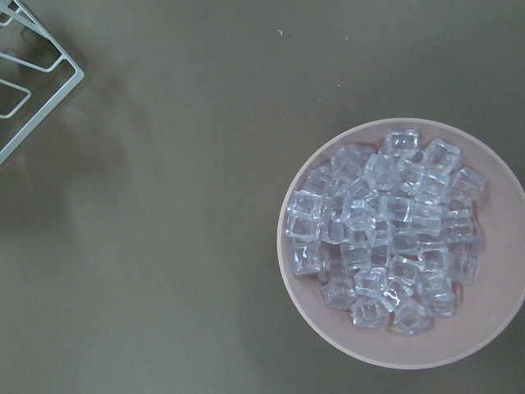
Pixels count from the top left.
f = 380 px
range to the ice at pixel column 369, row 312	34.9 centimeters
gripper opening for the ice at pixel column 369, row 312	3.3 centimeters
